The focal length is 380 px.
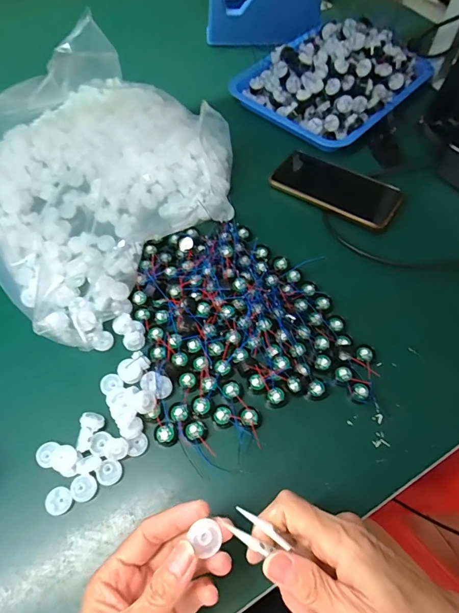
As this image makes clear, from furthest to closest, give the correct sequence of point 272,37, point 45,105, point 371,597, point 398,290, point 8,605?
point 272,37 > point 45,105 > point 398,290 > point 8,605 > point 371,597

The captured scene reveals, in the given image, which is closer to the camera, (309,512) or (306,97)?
(309,512)

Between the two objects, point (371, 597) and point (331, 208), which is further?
point (331, 208)

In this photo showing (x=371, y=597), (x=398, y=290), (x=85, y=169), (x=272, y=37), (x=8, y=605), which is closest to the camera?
(x=371, y=597)

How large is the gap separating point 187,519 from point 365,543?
0.106m

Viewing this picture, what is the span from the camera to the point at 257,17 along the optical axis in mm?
675

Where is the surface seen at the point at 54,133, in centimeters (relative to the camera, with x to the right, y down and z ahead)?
(-24.0, -23.8, 52.5)

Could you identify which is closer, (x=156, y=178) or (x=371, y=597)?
(x=371, y=597)

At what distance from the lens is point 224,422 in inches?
14.00

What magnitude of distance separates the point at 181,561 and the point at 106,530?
13.0 cm

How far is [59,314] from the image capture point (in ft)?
1.283

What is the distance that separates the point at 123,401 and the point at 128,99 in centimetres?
44.8

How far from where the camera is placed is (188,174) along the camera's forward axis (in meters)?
0.499

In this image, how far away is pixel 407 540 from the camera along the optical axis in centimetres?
87.5

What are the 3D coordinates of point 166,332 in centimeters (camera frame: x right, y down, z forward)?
(-6.7, 2.7, 40.2)

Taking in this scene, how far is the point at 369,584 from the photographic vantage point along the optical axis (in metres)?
0.207

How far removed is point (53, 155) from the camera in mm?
519

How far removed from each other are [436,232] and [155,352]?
0.420 metres

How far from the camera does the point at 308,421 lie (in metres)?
0.365

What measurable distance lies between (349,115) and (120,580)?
589 mm

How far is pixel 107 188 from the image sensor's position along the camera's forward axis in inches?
19.60

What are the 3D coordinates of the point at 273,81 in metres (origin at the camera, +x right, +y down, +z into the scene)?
(0.064, -0.330, 0.561)

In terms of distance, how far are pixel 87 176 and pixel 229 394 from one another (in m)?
0.353
